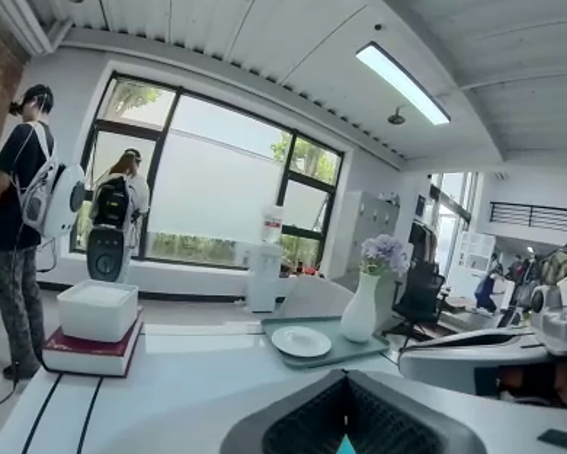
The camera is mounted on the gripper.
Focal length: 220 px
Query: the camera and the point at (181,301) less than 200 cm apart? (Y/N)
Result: N
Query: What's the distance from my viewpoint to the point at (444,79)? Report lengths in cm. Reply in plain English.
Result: The estimated depth of the point at (444,79) from the camera is 147.8 cm.
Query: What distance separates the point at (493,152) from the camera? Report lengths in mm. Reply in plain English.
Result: Relative to the camera, the point at (493,152) sits at a depth of 2053 mm.
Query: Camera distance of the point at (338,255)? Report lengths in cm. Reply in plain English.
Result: The distance from the camera to the point at (338,255) is 326.0 cm.
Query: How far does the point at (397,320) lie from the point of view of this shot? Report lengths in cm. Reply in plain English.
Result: Measured from the camera, the point at (397,320) is 247.5 cm away.
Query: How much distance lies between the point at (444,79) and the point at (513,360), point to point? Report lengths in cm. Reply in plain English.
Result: The Euclidean distance from the point at (444,79) to the point at (513,360) measures 235.9 cm.
